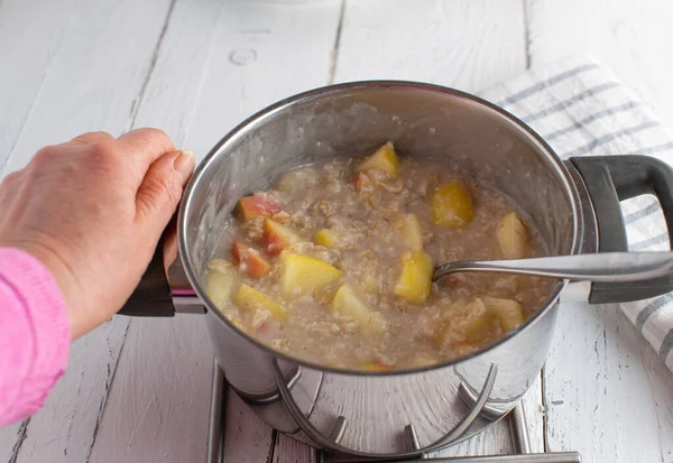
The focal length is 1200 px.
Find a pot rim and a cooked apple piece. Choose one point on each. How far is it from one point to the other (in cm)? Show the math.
Pot rim: pixel (335, 90), depth ≈ 57.3 cm
Cooked apple piece: pixel (305, 274), depth ≈ 55.2 cm
Gap in the image plane ≈ 8.8 cm
Depth gap = 57.3 - 55.2 = 2.1 cm
Straight-line distance = sqrt(gap in the image plane^2 + depth gap^2) = sqrt(8.8^2 + 2.1^2) = 9.0 cm
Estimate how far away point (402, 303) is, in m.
0.545
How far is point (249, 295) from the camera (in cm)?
54.4
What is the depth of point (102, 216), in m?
0.494
